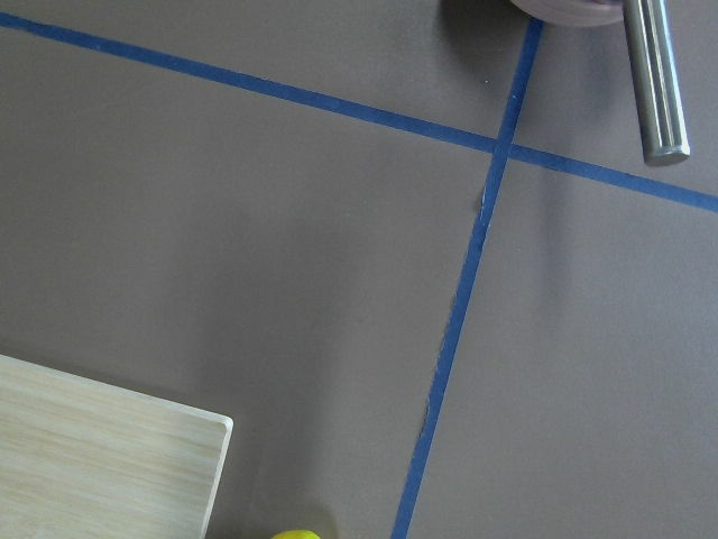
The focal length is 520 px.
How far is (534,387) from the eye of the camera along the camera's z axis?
35.5 centimetres

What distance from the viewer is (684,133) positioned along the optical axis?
0.797 ft

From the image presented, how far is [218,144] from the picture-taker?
36.0cm

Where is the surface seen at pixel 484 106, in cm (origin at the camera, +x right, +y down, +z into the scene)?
(8.5, -11.2, 35.8)

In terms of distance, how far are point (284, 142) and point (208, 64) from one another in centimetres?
7.6

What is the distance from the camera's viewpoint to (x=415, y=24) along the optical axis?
0.360 meters

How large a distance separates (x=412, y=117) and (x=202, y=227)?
0.164 metres

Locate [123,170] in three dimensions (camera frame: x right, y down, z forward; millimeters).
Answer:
(-164, -68, 361)

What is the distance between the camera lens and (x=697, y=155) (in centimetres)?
35.6

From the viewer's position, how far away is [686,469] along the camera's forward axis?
0.353 meters

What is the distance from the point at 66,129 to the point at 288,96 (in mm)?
157

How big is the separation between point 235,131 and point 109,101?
9.1 cm

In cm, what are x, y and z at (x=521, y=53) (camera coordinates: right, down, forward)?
(11.1, -14.8, 35.9)

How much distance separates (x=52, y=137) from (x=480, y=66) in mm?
303

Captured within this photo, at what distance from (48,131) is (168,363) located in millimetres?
182

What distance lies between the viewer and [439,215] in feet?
1.172

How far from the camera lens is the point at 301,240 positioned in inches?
14.11

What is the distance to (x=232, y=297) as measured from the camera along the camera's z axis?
1.176 ft
